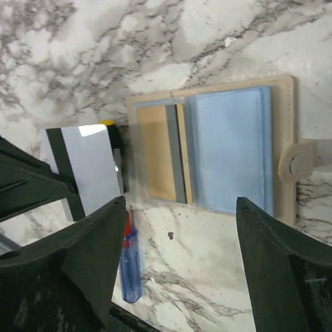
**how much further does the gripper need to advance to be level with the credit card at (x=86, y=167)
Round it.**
That'd be 6 centimetres.

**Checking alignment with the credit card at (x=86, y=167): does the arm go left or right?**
From what I can see, left.

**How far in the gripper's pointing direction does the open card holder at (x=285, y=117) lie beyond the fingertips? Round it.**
Around 6 centimetres to go.

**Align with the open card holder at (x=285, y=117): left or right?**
Hmm, right.

